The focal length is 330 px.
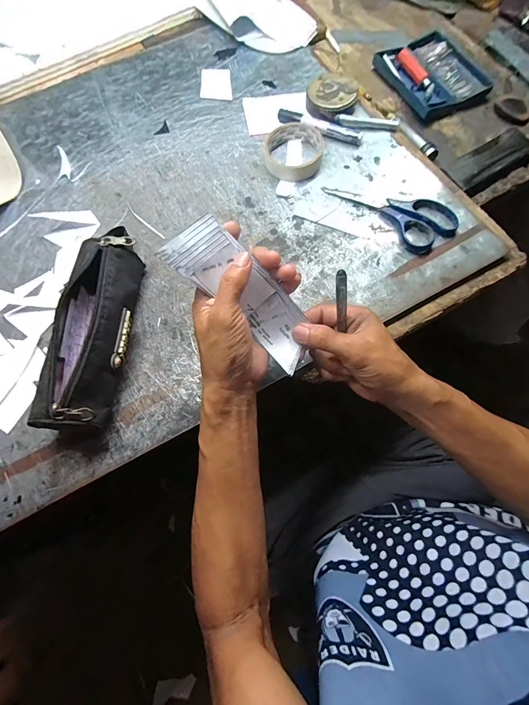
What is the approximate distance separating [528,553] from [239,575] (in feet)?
0.756

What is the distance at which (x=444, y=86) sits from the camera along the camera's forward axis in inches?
20.77

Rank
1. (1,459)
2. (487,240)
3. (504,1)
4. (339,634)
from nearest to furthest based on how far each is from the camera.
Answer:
(339,634), (1,459), (487,240), (504,1)

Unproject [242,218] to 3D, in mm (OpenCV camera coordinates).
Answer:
(-30, -186, 454)

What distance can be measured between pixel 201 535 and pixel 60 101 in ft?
2.245

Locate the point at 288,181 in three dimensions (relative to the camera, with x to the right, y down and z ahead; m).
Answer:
(0.034, -0.245, 0.469)

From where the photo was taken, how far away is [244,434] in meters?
0.303

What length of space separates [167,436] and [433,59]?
742 mm

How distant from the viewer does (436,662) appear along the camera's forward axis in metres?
0.222

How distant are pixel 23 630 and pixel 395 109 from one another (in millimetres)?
1711

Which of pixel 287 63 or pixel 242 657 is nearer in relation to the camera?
pixel 242 657

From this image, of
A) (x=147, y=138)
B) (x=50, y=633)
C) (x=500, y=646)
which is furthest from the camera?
(x=50, y=633)

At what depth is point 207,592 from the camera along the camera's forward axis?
0.961ft

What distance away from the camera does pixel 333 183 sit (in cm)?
46.3

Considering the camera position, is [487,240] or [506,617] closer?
[506,617]

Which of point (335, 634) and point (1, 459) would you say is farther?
point (1, 459)

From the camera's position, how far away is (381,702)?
20.7 centimetres

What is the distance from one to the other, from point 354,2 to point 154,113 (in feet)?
1.524

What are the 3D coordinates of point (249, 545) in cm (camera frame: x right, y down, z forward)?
(-1.4, 18.2, 30.9)

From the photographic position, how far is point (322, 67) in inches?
21.14

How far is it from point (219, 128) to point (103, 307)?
0.357m

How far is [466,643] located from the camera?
0.224 m

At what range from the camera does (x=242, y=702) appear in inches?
8.79
